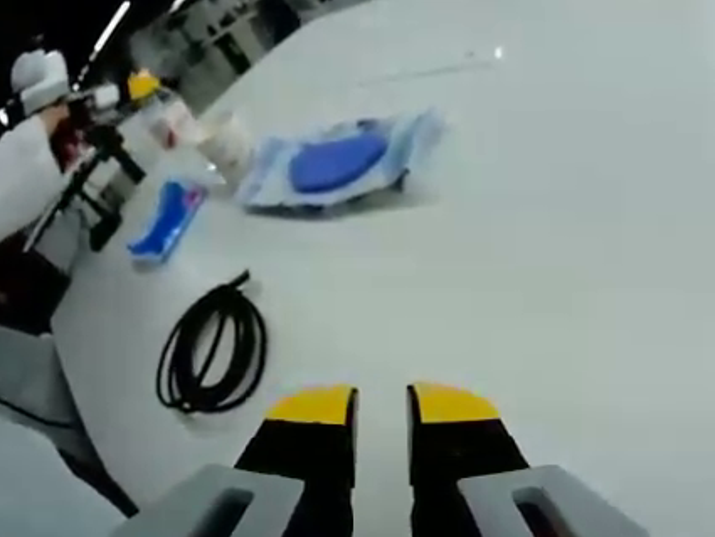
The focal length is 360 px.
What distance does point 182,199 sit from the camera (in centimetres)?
46.2

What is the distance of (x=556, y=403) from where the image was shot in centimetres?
14.6

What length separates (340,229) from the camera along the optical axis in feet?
0.947

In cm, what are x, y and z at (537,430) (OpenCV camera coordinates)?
(8.5, 8.0, 14.3)

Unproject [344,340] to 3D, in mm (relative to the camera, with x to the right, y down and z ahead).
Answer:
(-9, 47, 226)

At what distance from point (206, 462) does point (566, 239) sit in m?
0.285

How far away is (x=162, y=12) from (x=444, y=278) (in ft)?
17.809

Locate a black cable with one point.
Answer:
[212, 345]

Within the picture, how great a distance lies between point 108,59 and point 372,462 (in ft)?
19.191

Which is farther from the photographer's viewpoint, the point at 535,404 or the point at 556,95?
the point at 556,95

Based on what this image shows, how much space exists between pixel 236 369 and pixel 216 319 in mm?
76

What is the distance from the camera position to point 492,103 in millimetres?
297

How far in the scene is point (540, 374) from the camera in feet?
0.518

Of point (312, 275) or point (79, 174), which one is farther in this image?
point (79, 174)

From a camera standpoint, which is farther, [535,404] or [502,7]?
[502,7]

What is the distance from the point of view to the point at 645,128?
0.196 metres

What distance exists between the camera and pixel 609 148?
20.6 cm

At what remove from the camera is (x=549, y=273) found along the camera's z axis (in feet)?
0.607
